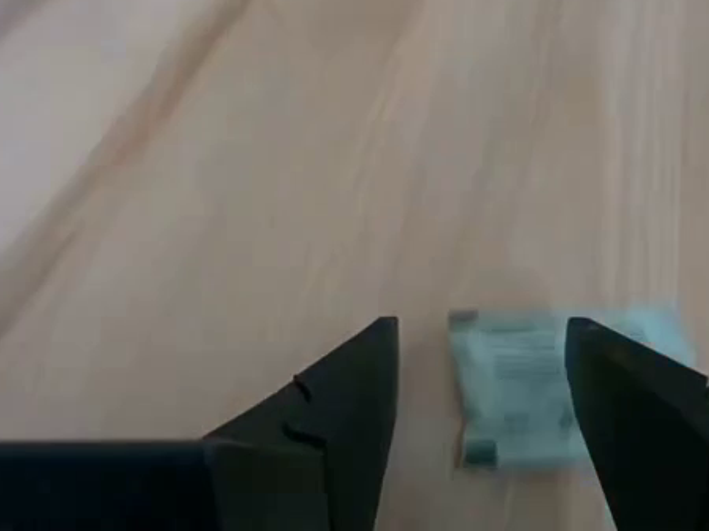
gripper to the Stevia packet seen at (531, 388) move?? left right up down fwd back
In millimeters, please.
12 mm right, 15 mm down, 2 mm forward
